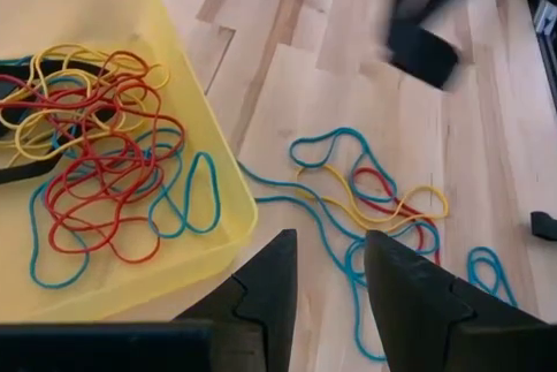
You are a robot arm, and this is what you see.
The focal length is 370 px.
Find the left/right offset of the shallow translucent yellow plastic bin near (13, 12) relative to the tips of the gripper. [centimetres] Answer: 26.5 to the left
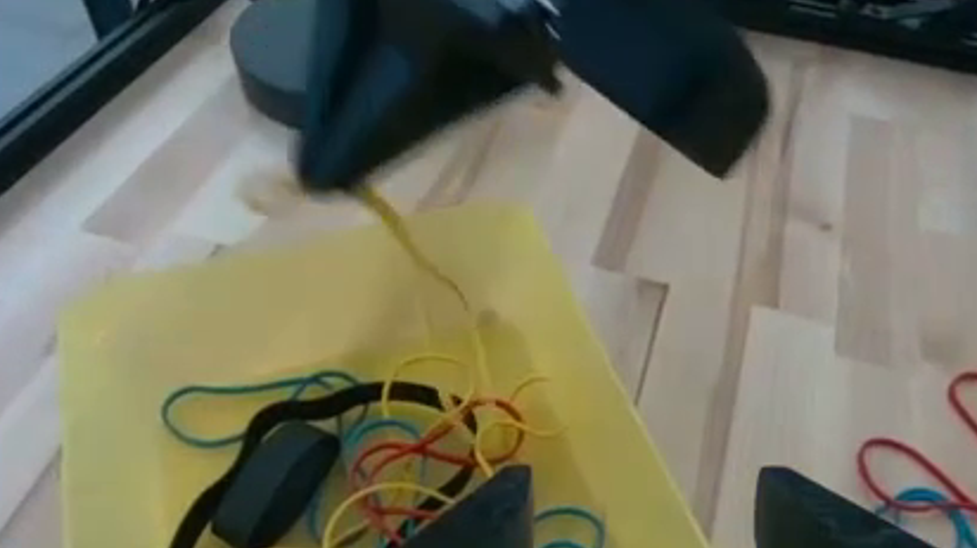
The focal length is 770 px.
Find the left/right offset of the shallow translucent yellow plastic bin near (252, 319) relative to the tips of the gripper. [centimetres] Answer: 15.2 to the left
